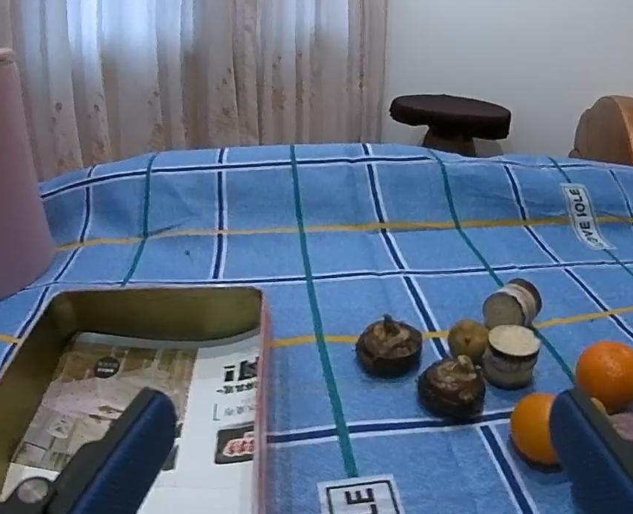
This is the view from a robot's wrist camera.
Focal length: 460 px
ok so point (x=302, y=383) and point (x=52, y=238), which one is further away from the camera in this shot
Answer:
point (x=52, y=238)
Camera-wise, point (x=198, y=86) or point (x=259, y=242), which is closer?
Answer:
point (x=259, y=242)
Compute the norm of the vector from point (x=259, y=242) to point (x=52, y=238). Use inches.
Answer:
8.8
For this photo, is point (x=23, y=201) or point (x=532, y=324) closer to the camera?
Answer:
point (x=532, y=324)
